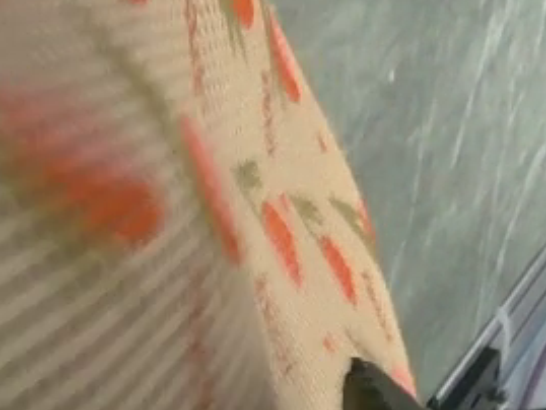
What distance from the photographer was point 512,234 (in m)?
0.586

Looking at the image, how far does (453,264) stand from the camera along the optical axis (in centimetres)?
50.2

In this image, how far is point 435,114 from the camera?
437mm

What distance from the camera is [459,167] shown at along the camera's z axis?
1.574 ft

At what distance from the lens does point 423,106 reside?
1.385ft

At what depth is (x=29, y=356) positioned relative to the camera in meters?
0.085
